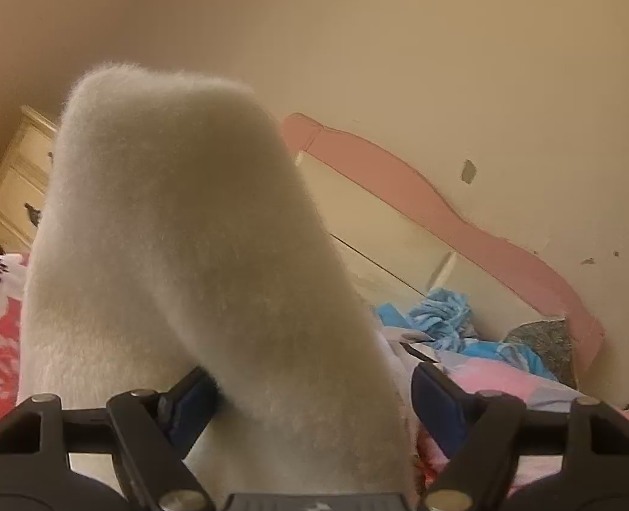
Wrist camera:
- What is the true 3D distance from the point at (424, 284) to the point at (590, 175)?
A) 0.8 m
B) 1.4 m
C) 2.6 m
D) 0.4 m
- A
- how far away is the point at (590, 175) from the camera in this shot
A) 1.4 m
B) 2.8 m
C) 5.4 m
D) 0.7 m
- A
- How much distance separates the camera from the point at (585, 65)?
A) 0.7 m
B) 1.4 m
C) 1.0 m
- B
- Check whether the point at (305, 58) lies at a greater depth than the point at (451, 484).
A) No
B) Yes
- B
